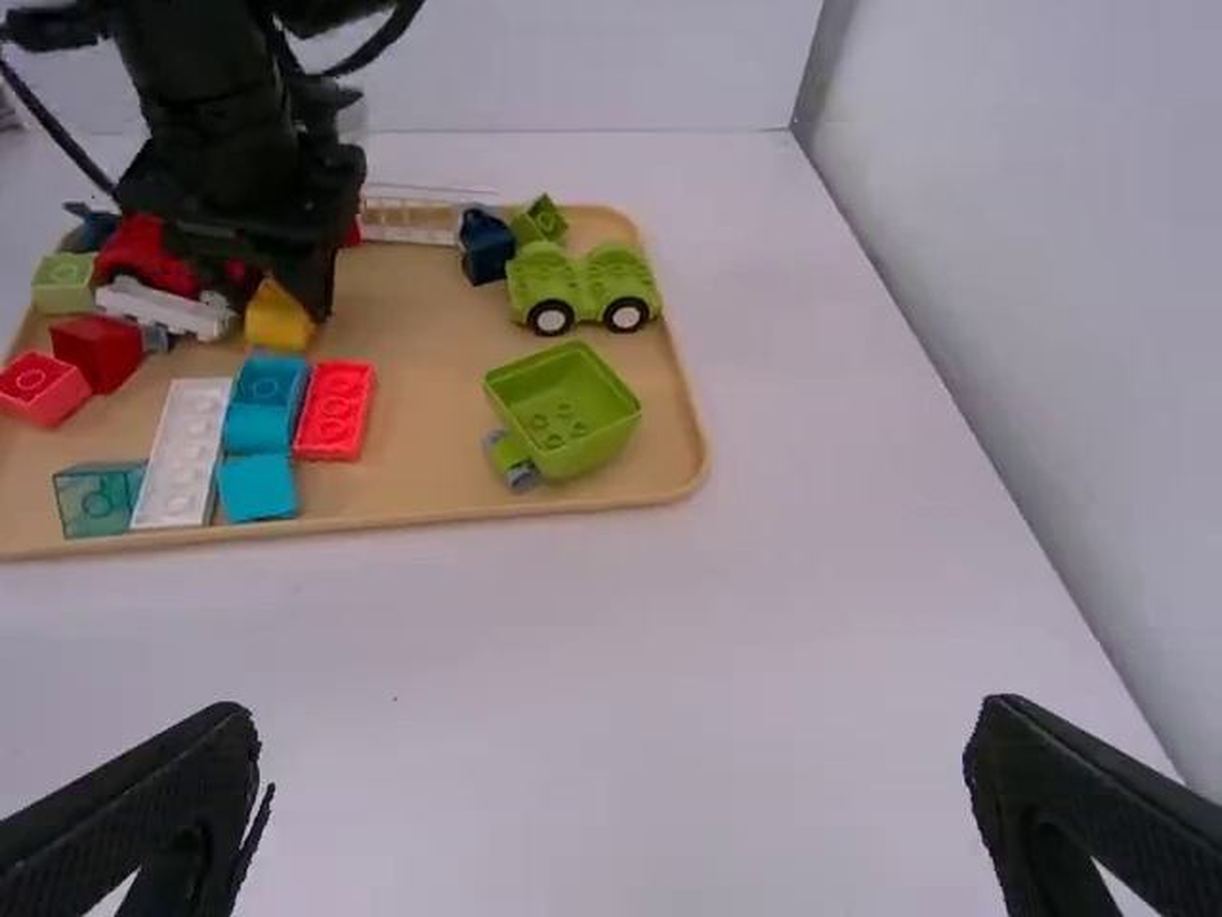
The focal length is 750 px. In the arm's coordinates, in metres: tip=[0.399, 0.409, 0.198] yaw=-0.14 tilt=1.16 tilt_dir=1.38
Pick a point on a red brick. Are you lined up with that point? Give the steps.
Red brick: pixel (335, 409)
Where the gripper would land, going straight down: below the picture
Gap right in the picture ~ -0.132 m
Gap up in the picture ~ 0.256 m
Picture right, in the arm's axes = (cos(yaw), sin(yaw)) = (cos(-0.14), sin(-0.14)) = (0.990, -0.140)
Picture up, in the arm's axes = (-sin(yaw), cos(yaw)) = (0.140, 0.990)
Move = gap right * picture right + gap up * picture up = -0.132 * (0.990, -0.140) + 0.256 * (0.140, 0.990) = (-0.095, 0.272) m
New position = tip + move = (0.399, 0.409) + (-0.095, 0.272) = (0.304, 0.681) m
Length of the move = sqrt((-0.095)**2 + 0.272**2) = 0.288 m
Lined up (within 0.02 m)? 0.288 >= 0.02, so no
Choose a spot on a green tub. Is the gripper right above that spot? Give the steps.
Green tub: pixel (564, 409)
Where the gripper would land, going straight down: below the picture
Gap right in the picture ~ -0.007 m
Gap up in the picture ~ 0.256 m
Picture right, in the arm's axes = (cos(yaw), sin(yaw)) = (cos(-0.14), sin(-0.14)) = (0.990, -0.140)
Picture up, in the arm's axes = (-sin(yaw), cos(yaw)) = (0.140, 0.990)
Move = gap right * picture right + gap up * picture up = -0.007 * (0.990, -0.140) + 0.256 * (0.140, 0.990) = (0.029, 0.254) m
New position = tip + move = (0.399, 0.409) + (0.029, 0.254) = (0.428, 0.663) m
Length of the move = sqrt(0.029**2 + 0.254**2) = 0.256 m
Lined up (within 0.02 m)? 0.256 >= 0.02, so no
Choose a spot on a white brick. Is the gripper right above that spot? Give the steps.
White brick: pixel (184, 453)
Where the gripper would land, going straight down: below the picture
Gap right in the picture ~ -0.199 m
Gap up in the picture ~ 0.218 m
Picture right, in the arm's axes = (cos(yaw), sin(yaw)) = (cos(-0.14), sin(-0.14)) = (0.990, -0.140)
Picture up, in the arm's axes = (-sin(yaw), cos(yaw)) = (0.140, 0.990)
Move = gap right * picture right + gap up * picture up = -0.199 * (0.990, -0.140) + 0.218 * (0.140, 0.990) = (-0.166, 0.244) m
New position = tip + move = (0.399, 0.409) + (-0.166, 0.244) = (0.233, 0.653) m
Length of the move = sqrt((-0.166)**2 + 0.244**2) = 0.295 m
Lined up (within 0.02 m)? 0.295 >= 0.02, so no
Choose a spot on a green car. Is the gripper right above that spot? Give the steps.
Green car: pixel (583, 291)
Where the gripper would land, going straight down: below the picture
Gap right in the picture ~ 0.001 m
Gap up in the picture ~ 0.361 m
Picture right, in the arm's axes = (cos(yaw), sin(yaw)) = (cos(-0.14), sin(-0.14)) = (0.990, -0.140)
Picture up, in the arm's axes = (-sin(yaw), cos(yaw)) = (0.140, 0.990)
Move = gap right * picture right + gap up * picture up = 0.001 * (0.990, -0.140) + 0.361 * (0.140, 0.990) = (0.052, 0.357) m
New position = tip + move = (0.399, 0.409) + (0.052, 0.357) = (0.451, 0.766) m
Length of the move = sqrt(0.052**2 + 0.357**2) = 0.361 m
Lined up (within 0.02 m)? 0.361 >= 0.02, so no
